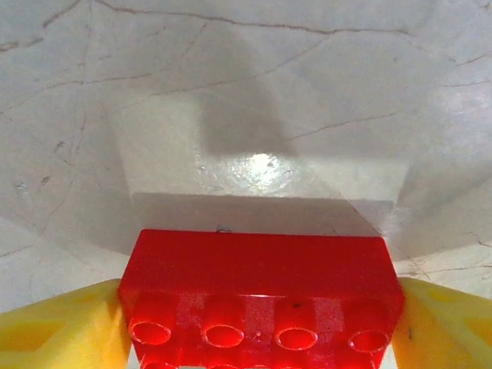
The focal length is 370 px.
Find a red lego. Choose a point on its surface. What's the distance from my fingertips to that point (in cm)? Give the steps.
Where the fingertips would meet: pixel (260, 298), depth ≈ 9.3 cm
Red lego: pixel (292, 305), depth ≈ 8.2 cm
Ahead = object depth - fingertip depth = 8.2 - 9.3 = -1.1 cm
Right of the fingertips ≈ 0.7 cm
Down from the fingertips ≈ -0.3 cm
Distance = √(ahead² + right² + down²) = √((-1.1)² + 0.7² + (-0.3)²) = 1.3 cm
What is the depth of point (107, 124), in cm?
7.9
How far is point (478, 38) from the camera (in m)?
0.067
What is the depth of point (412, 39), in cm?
6.7
